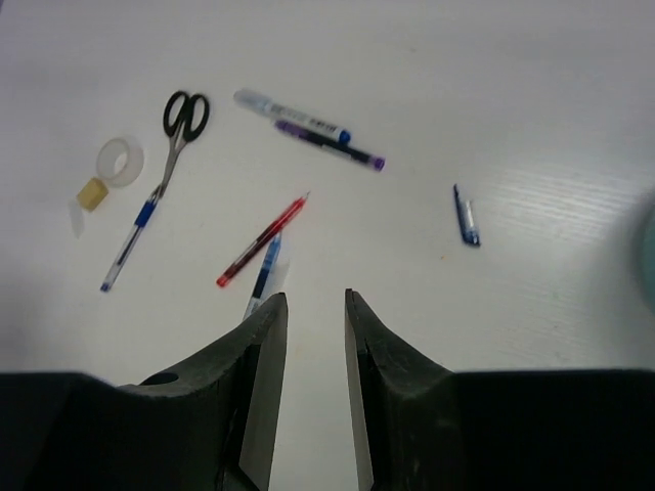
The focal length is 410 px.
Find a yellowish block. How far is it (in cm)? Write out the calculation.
Location: (94, 191)
Endpoints: (80, 205), (103, 183)
Size in pixels = sqrt((103 - 80)^2 + (205 - 183)^2) = 32 px
Actual size: about 3.7 cm
Distance from the camera = focal length * actual size / size in pixels = 410 * 3.7 / 32 = 47.4 cm
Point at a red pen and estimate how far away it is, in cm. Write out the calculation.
Location: (294, 209)
Endpoints: (218, 284), (308, 194)
Size in pixels = sqrt((308 - 218)^2 + (284 - 194)^2) = 127 px
Actual size: about 12.0 cm
Distance from the camera = focal length * actual size / size in pixels = 410 * 12.0 / 127 = 38.7 cm
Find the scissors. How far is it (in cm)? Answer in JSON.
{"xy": [180, 133], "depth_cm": 42.7}
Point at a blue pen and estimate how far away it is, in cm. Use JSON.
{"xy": [271, 250], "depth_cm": 36.5}
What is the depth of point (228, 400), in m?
0.067
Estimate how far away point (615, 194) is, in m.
0.272
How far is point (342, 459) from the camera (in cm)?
32.2
